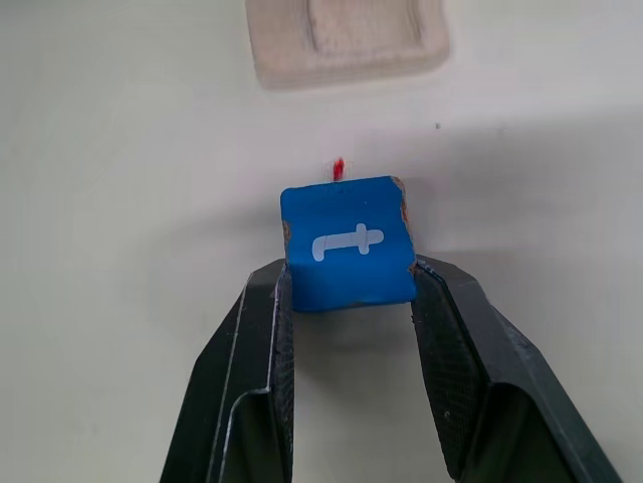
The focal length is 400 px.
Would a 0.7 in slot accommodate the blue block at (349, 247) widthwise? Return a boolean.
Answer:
false
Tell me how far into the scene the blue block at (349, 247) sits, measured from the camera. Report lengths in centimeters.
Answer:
roughly 9.4 cm
